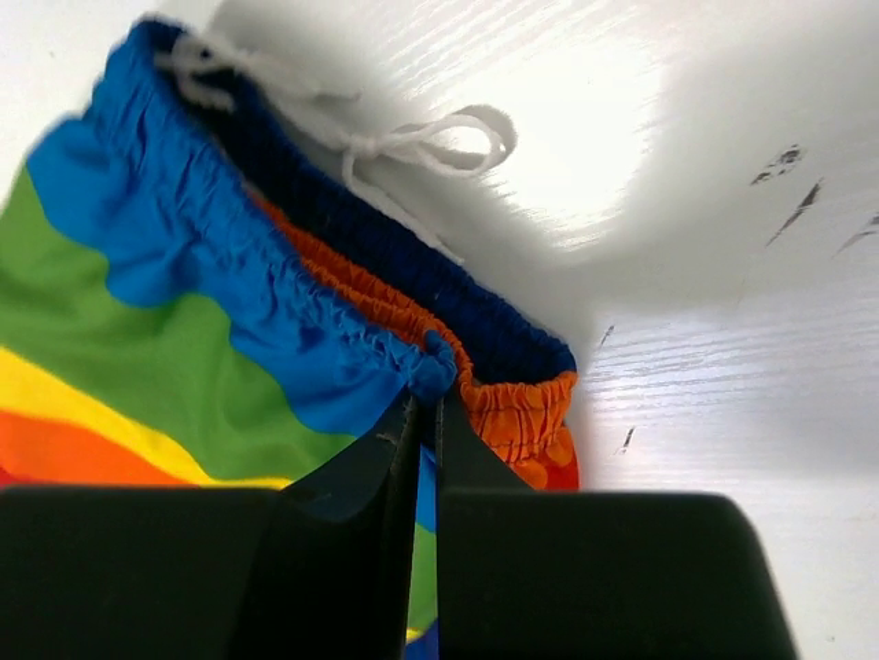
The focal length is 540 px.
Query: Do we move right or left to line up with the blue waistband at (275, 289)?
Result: left
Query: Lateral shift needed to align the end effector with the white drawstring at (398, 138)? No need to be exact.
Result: left: 1 cm
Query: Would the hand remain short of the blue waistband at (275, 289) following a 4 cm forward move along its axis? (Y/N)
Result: N
